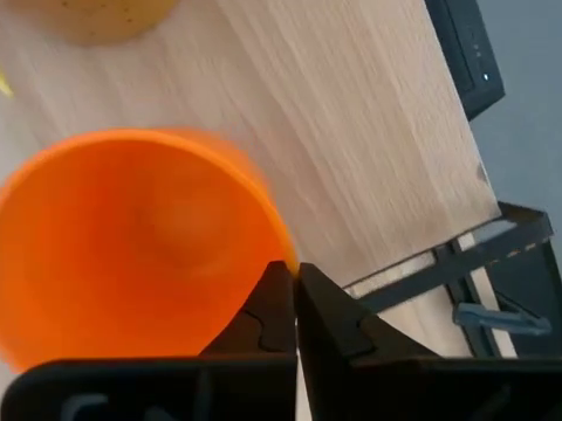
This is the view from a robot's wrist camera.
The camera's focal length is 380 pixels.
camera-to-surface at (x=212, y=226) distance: 161 millimeters
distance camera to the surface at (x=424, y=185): 191 millimeters
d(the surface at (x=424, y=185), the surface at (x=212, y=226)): 106 millimeters
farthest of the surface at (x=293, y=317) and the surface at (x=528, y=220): the surface at (x=528, y=220)
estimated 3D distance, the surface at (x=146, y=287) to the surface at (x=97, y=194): 42 millimeters
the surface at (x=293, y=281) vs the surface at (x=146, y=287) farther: the surface at (x=146, y=287)
